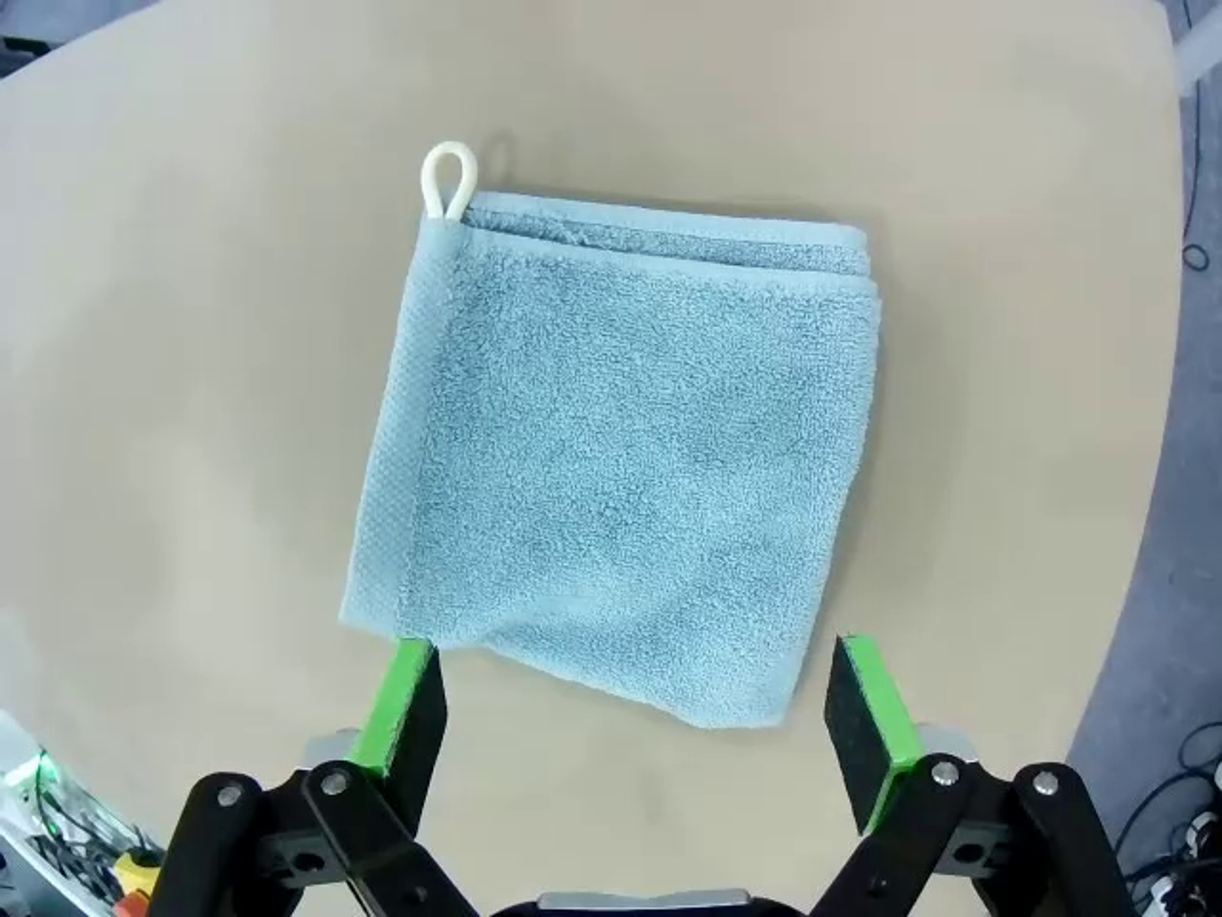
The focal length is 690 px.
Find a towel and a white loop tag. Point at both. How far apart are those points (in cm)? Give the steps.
Towel: pixel (621, 434), depth: about 24.2 cm
White loop tag: pixel (451, 148), depth: about 23.9 cm
Offset across the image: about 12.7 cm
Depth offset = 24.2 - 23.9 = 0.3 cm
Distance = sqrt(offset across the image^2 + depth offset^2) = sqrt(12.7^2 + 0.3^2) = 12.7 cm
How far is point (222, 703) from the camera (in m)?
0.340
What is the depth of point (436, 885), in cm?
7.6
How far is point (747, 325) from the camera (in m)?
0.223
